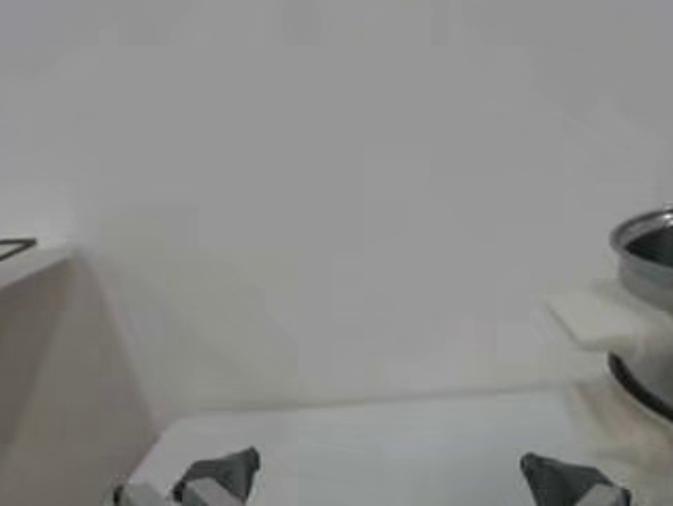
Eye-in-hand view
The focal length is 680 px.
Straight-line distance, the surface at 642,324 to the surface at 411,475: 31.1 cm.
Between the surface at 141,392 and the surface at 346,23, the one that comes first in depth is the surface at 346,23.
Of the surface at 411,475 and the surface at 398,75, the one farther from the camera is the surface at 398,75.
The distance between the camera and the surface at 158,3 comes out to 67.3 cm.
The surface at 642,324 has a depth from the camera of 31.4 cm.
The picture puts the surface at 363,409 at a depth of 70.4 cm.
